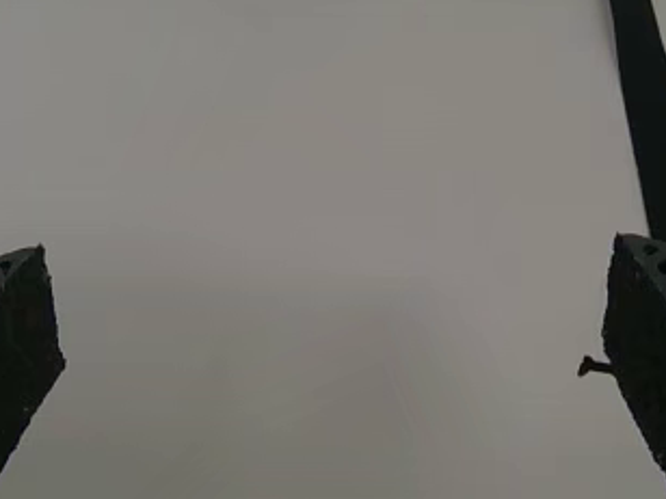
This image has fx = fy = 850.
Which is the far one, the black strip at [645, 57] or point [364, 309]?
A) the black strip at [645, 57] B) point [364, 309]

A) the black strip at [645, 57]

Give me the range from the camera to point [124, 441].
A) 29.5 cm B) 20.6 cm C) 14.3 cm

A) 29.5 cm

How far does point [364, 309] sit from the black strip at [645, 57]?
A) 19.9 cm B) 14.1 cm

A) 19.9 cm

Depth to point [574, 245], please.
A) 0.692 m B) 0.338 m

B) 0.338 m

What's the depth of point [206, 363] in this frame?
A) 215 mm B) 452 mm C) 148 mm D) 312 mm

D) 312 mm

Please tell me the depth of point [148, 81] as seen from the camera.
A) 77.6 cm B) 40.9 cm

B) 40.9 cm

